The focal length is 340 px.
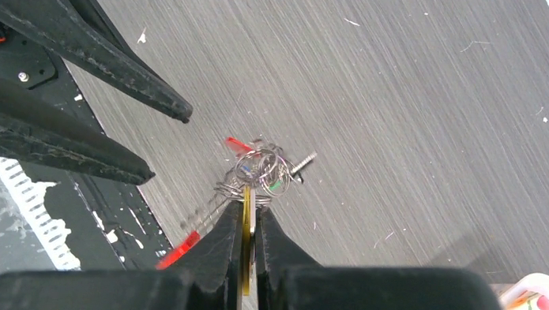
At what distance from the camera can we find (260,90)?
1.538 feet

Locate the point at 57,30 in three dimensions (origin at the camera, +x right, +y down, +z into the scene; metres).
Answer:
(-0.051, -0.029, 0.078)

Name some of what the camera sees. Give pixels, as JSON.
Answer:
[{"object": "keyring", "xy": [259, 170]}]

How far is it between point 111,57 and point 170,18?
0.404 meters

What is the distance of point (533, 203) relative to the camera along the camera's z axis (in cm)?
55.6

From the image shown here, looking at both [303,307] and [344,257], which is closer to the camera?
[303,307]

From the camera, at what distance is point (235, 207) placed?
0.133 metres

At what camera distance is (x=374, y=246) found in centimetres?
48.9

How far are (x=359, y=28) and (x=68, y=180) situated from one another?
444 millimetres

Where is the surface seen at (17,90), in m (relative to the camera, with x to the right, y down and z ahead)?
(-0.081, -0.020, 0.103)

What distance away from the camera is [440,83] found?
53.5 cm

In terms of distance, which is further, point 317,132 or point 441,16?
point 441,16

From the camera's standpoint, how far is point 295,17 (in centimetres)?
48.8

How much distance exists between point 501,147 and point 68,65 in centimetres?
63.5

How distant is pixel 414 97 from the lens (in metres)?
0.522

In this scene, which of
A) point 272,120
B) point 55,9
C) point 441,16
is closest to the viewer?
point 55,9

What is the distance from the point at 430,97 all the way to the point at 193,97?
35.1 cm

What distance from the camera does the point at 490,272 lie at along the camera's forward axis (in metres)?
0.528
